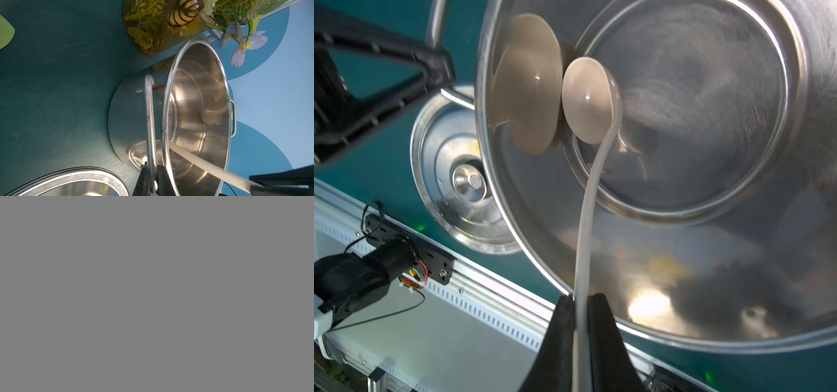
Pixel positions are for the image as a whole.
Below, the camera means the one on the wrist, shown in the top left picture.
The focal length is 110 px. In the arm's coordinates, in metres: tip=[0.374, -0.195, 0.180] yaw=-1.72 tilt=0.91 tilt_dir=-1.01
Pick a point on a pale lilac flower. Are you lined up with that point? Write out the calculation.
Pale lilac flower: pixel (244, 45)
Where the gripper would land if lowered vertically: (155, 163)
Error right in the image: about 0.174 m
Error up in the image: about 0.149 m
Image right, in the arm's axes = (cos(yaw), sin(yaw)) = (cos(-1.72), sin(-1.72)) = (-0.149, -0.989)
Image up, in the arm's axes = (-sin(yaw), cos(yaw)) = (0.989, -0.149)
Move = error right * image right + error up * image up = 0.174 * (-0.149, -0.989) + 0.149 * (0.989, -0.149) = (0.121, -0.194) m
Target = tip + move = (0.374, -0.195) + (0.121, -0.194) = (0.495, -0.389) m
Length of the move = sqrt(0.121^2 + (-0.194)^2) = 0.229 m
Lined up (within 0.02 m)? 0.229 >= 0.02, so no
